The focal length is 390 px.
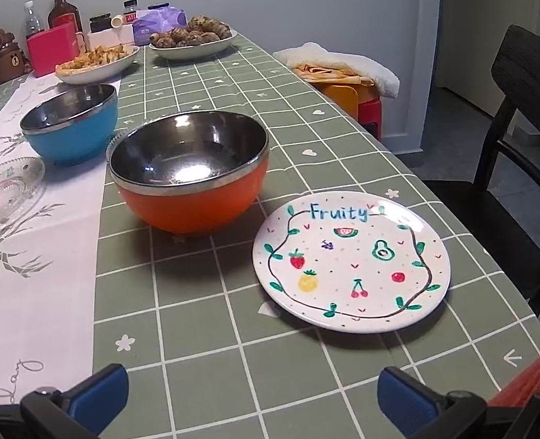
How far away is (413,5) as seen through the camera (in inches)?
52.64

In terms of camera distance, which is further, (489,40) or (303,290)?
(489,40)

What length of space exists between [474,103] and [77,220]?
2.87 metres

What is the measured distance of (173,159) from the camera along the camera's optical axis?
0.35m

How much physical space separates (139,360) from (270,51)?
4.228 ft

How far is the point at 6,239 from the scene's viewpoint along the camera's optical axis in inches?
13.22

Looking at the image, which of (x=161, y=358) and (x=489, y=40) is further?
(x=489, y=40)

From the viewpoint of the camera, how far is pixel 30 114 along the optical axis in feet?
1.41

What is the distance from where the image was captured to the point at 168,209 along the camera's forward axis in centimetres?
27.2

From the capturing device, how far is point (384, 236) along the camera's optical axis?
30.8cm

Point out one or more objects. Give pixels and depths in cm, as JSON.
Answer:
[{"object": "blue steel-lined bowl", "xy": [70, 123], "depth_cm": 38.6}, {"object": "orange steel-lined bowl", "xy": [189, 169], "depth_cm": 34.5}, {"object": "green checked tablecloth", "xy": [209, 321], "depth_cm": 25.3}]

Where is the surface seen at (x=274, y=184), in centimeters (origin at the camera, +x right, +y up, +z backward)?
(0.5, 3.5, -37.9)

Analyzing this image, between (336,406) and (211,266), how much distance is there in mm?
144

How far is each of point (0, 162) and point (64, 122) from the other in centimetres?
20.6

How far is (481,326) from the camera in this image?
9.45 inches

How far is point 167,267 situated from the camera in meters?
0.29

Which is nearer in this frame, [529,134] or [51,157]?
[51,157]

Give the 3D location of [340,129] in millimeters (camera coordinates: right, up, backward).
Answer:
(87, 112, -468)
